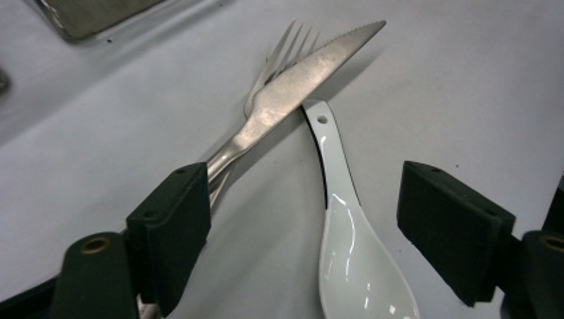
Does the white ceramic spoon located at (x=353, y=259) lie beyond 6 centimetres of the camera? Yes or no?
yes
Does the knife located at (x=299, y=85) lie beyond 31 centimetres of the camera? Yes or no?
no
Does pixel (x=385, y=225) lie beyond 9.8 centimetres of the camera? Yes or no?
yes
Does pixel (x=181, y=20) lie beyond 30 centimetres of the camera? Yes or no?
no
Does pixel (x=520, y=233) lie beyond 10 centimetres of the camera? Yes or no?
yes
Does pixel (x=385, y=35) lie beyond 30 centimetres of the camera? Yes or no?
no
